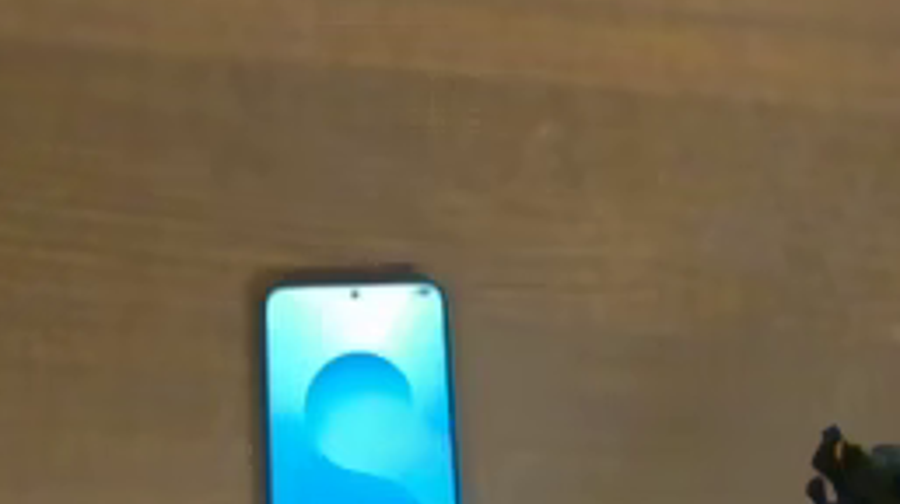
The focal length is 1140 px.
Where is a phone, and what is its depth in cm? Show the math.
Location: (365, 491)
Edges: (271, 500), (457, 490)
Size in pixels = √((457 - 271)² + (500 - 490)²) = 186 px
Real size ≈ 7.3 cm
Distance = focal length · real size / size in pixels = 1140 · 7.3 / 186 = 44.7 cm
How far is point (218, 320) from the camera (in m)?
0.457
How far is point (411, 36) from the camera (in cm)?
50.3
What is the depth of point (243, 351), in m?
0.455
